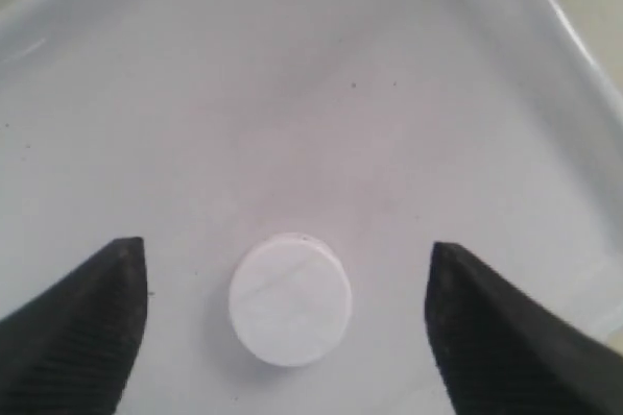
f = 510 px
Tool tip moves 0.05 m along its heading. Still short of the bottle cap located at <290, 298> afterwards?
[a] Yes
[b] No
[b]
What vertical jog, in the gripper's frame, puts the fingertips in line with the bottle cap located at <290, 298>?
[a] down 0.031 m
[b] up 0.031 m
[a]
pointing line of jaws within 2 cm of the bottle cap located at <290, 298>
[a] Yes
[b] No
[b]
